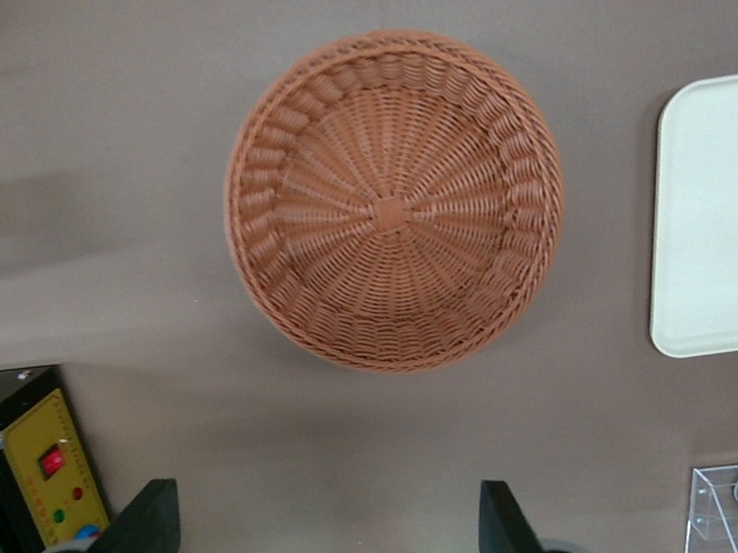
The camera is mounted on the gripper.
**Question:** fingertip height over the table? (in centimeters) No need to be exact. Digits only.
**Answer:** 37

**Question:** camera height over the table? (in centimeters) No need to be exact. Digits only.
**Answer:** 51

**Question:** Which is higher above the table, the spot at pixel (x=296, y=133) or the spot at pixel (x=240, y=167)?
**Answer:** spot at pixel (x=240, y=167)

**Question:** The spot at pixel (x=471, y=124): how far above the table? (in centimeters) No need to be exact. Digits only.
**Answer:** 2

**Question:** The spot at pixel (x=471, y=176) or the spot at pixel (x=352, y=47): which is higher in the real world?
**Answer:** spot at pixel (x=352, y=47)

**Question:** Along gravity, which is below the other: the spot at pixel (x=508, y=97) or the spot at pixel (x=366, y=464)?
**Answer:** spot at pixel (x=366, y=464)

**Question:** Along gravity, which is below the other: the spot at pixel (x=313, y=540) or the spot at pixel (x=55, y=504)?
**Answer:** spot at pixel (x=313, y=540)

